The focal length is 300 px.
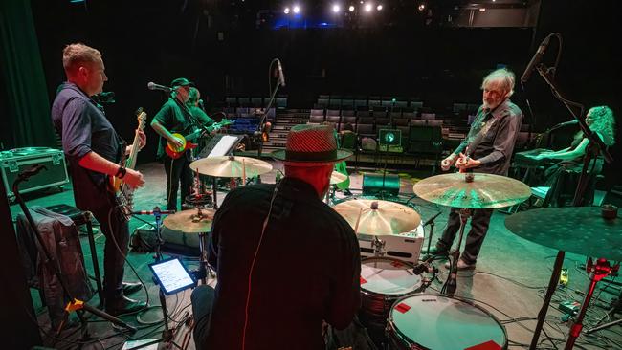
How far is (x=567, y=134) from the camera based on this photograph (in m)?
7.75

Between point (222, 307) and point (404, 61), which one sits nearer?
point (222, 307)

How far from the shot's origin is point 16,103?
5934 millimetres

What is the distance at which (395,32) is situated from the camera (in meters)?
13.1

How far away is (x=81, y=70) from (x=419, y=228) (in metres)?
3.29

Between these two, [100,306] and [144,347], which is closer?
[144,347]

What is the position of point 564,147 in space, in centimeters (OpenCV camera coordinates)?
(613, -66, 734)

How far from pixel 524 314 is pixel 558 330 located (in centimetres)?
25

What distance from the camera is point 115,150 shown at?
7.98 feet

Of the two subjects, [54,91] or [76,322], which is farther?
[54,91]

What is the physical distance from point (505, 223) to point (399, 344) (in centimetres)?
85

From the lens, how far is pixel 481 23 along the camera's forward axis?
1466cm

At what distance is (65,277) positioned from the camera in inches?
94.7

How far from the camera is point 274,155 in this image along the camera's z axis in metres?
1.63

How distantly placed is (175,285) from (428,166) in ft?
26.2

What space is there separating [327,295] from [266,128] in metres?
1.98

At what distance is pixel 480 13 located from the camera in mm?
14523

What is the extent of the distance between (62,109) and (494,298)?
13.4ft

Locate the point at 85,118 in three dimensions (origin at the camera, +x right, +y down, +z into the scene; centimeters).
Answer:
(-160, -40, 216)

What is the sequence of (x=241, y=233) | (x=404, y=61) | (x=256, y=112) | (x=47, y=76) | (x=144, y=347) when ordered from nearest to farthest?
(x=241, y=233) < (x=144, y=347) < (x=47, y=76) < (x=256, y=112) < (x=404, y=61)

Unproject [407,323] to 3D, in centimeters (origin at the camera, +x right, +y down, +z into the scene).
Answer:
(52, 80, 163)

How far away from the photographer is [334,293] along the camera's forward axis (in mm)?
1253

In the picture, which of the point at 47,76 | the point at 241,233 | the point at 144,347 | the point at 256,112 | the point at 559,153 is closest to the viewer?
the point at 241,233
